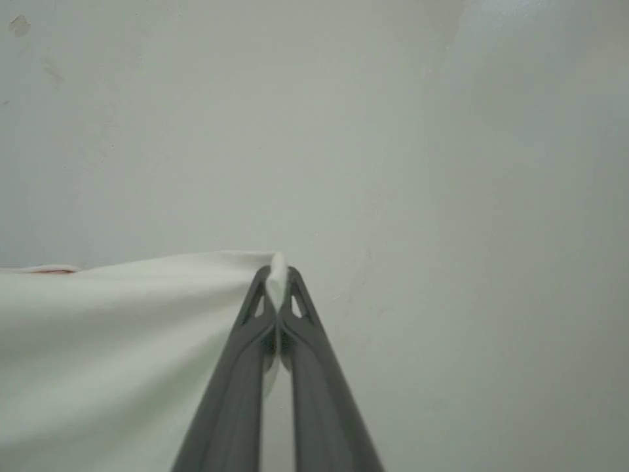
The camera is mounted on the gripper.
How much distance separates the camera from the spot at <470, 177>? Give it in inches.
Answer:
11.6
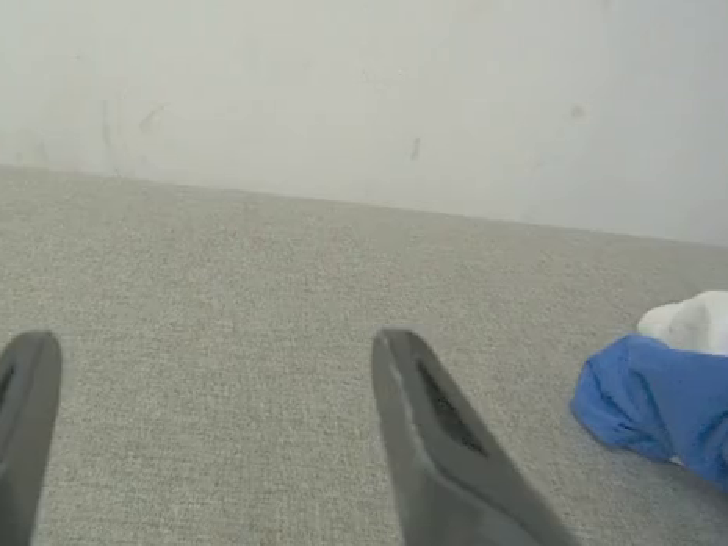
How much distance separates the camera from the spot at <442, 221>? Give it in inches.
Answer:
18.8
